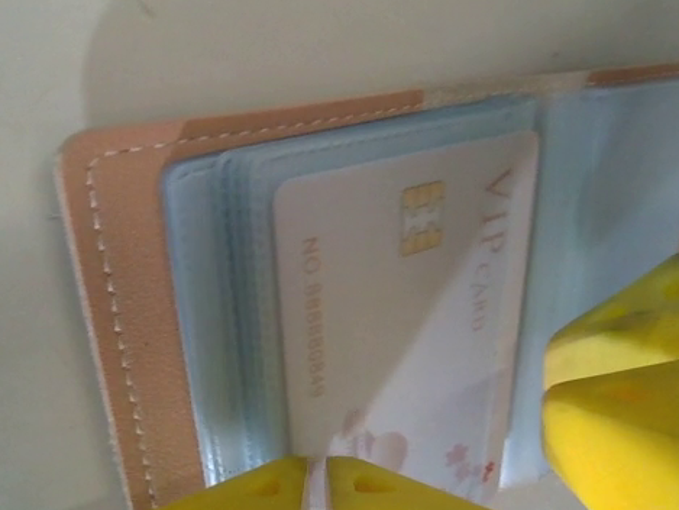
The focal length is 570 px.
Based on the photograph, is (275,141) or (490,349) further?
(490,349)

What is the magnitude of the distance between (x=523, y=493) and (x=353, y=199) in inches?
5.02

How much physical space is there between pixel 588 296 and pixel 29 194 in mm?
117

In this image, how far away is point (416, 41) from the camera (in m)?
0.096

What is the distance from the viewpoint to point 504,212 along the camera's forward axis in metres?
0.103

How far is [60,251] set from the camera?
7.3 cm

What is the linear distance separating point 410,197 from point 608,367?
0.053 m

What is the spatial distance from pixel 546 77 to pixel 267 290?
2.88 inches

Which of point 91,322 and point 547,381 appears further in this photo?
point 547,381

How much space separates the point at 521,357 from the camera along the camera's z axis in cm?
12.5

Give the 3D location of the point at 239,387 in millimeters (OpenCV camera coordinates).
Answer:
(-15, 20, 85)

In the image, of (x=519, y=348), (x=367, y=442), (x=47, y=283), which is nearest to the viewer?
(x=47, y=283)

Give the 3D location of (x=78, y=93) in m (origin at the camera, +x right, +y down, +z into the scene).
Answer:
(-0.032, -0.020, 0.069)

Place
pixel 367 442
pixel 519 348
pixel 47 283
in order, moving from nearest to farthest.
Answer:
1. pixel 47 283
2. pixel 367 442
3. pixel 519 348

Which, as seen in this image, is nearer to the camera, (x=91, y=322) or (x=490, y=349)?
(x=91, y=322)

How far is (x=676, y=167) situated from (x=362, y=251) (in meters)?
0.094

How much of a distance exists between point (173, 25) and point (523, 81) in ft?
0.225

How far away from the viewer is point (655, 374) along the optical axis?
0.086 meters

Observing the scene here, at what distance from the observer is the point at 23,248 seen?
0.070 metres

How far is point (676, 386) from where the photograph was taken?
0.268ft

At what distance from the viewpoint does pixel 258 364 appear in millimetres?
82

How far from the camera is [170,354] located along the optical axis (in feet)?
0.258

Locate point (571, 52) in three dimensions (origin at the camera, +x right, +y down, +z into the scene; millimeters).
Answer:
(47, -41, 120)
